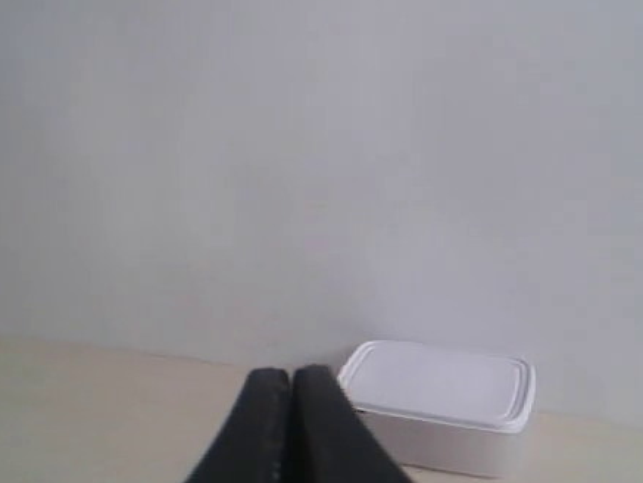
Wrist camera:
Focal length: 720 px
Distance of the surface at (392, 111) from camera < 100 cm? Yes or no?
Yes
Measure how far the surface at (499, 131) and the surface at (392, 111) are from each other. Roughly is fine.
10 cm
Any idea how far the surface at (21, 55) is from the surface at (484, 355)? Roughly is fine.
62 cm
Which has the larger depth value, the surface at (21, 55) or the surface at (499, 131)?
The surface at (21, 55)
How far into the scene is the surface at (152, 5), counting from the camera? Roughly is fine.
74 cm
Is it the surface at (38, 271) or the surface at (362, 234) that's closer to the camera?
The surface at (362, 234)
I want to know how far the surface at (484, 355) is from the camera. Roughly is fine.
78 cm
